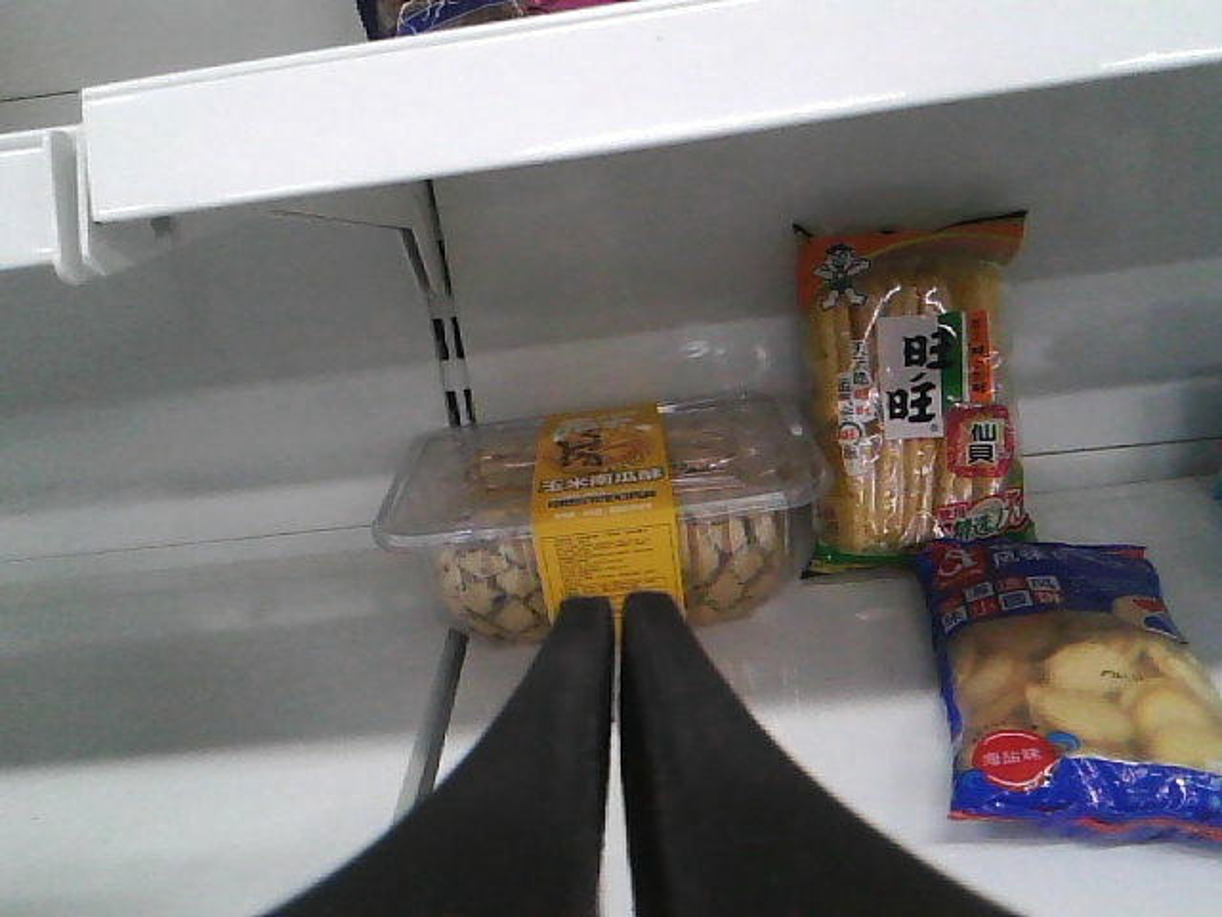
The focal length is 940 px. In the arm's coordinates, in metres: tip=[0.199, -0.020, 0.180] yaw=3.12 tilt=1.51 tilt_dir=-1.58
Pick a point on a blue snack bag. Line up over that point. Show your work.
Blue snack bag: at (1083, 711)
Going straight down, the gripper lands: below the picture
Error right in the picture ≈ 0.171 m
Error up in the picture ≈ 0.205 m
Picture right, in the arm's axes = (cos(yaw), sin(yaw)) = (cos(3.12), sin(3.12)) = (-1.000, 0.022)
Picture up, in the arm's axes = (-sin(yaw), cos(yaw)) = (-0.022, -1.000)
Move = error right × picture right + error up × picture up = 0.171 × (-1.000, 0.022) + 0.205 × (-0.022, -1.000) = (-0.176, -0.201) m
Goal = tip + move = (0.199, -0.020) + (-0.176, -0.201) = (0.023, -0.221) m
Length of the move = √((-0.176)² + (-0.201)²) = 0.267 m
Lined up to begin with (within 0.02 m)? 0.267 ≥ 0.02, so no
